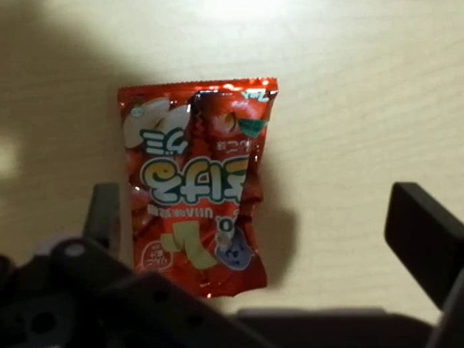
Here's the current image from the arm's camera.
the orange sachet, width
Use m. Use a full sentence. The real width of the orange sachet is roughly 0.090 m.
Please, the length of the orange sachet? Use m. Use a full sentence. The physical length of the orange sachet comes to roughly 0.151 m.
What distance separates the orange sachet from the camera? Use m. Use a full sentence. The range from the camera to the orange sachet is 0.331 m.
